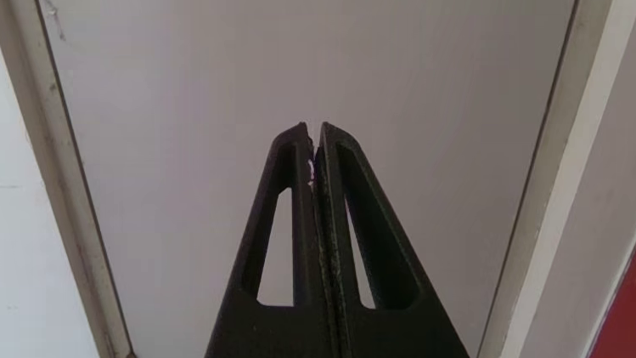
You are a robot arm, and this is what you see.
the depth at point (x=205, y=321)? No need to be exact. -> 77 cm or so.
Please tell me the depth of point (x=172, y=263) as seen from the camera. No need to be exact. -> Around 71 cm.
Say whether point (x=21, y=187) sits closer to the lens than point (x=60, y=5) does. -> nope
